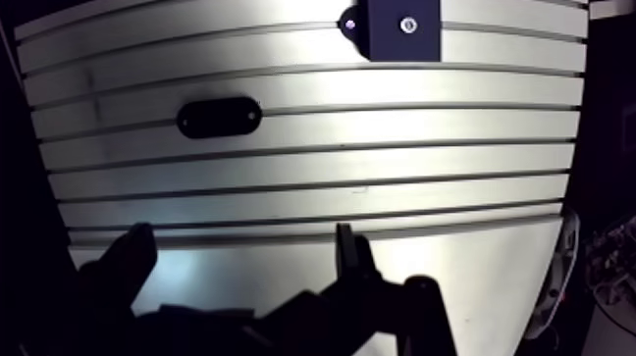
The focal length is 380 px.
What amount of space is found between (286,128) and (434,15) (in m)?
0.218

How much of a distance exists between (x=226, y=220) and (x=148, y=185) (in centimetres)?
11.8

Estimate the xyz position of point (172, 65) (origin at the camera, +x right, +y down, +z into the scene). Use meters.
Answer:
(-0.173, -0.136, 0.411)

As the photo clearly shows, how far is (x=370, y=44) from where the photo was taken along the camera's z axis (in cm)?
34.8

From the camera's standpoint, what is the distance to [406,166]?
477 mm

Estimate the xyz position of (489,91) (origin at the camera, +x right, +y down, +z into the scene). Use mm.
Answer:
(219, -111, 437)

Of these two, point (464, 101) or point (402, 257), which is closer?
point (464, 101)

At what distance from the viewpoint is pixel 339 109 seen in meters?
0.449

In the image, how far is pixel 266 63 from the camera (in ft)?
1.368

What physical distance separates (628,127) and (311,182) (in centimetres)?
194.1

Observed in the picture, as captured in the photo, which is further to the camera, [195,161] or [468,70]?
[195,161]

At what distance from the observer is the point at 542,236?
0.520 metres

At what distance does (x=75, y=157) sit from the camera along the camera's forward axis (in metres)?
0.452

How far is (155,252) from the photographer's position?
16.7cm

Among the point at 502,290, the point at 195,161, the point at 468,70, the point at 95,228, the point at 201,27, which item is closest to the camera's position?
the point at 201,27

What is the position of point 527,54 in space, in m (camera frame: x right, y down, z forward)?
(0.273, -0.163, 0.416)

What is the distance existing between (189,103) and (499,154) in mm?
409

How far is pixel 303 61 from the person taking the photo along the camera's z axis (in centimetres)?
41.8

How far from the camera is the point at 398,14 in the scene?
13.17 inches

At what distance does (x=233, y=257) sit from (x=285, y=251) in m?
0.075

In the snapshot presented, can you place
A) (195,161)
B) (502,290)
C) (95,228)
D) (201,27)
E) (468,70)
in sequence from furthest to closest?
(502,290), (95,228), (195,161), (468,70), (201,27)

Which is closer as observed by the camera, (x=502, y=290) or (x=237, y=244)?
(x=237, y=244)

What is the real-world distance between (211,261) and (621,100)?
198.8 cm
